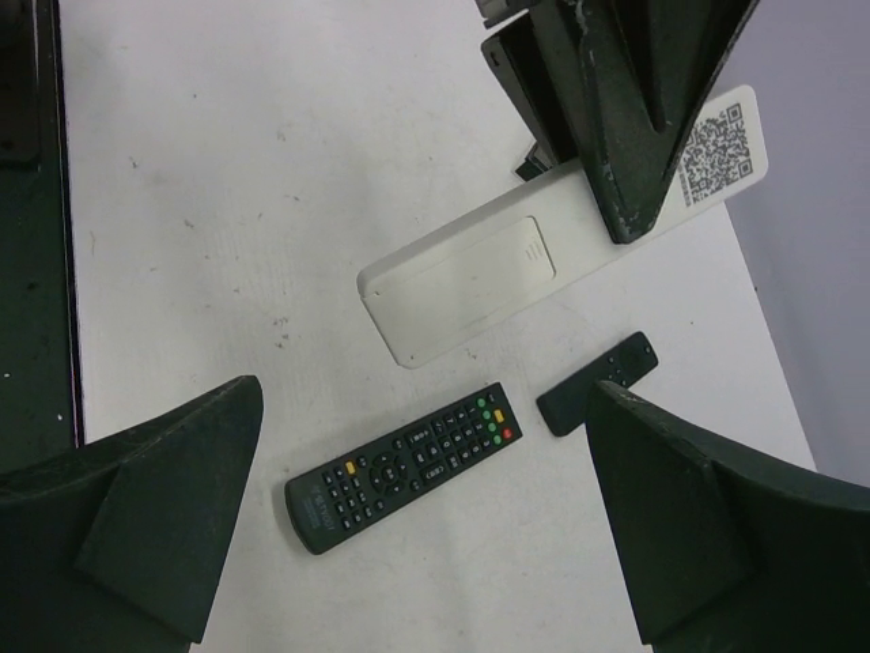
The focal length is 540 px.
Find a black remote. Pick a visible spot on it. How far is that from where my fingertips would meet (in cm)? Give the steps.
Where the fingertips would meet: at (421, 392), depth ≈ 14.9 cm
Black remote: at (345, 495), depth ≈ 32.7 cm
Ahead = object depth − fingertip depth = 32.7 − 14.9 = 17.8 cm
Right of the fingertips ≈ -5.0 cm
Down from the fingertips ≈ 8.6 cm
Total distance = √(ahead² + right² + down²) = √(17.8² + (-5.0)² + 8.6²) = 20.4 cm
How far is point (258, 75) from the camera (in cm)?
41.3
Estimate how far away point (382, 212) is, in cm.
42.9
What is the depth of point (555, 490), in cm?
43.0
